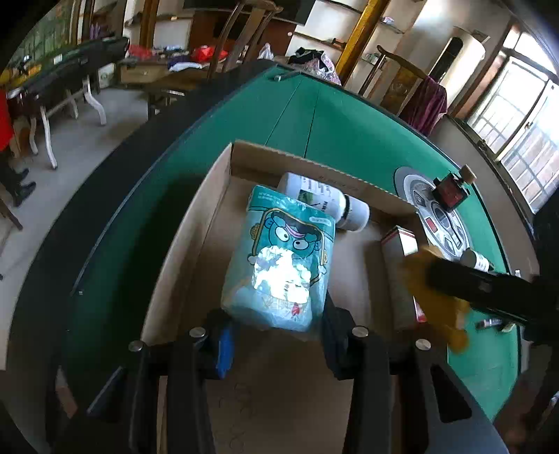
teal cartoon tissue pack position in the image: (280,258)
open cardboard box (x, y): (196,224)
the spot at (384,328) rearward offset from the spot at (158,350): 8.4 cm.
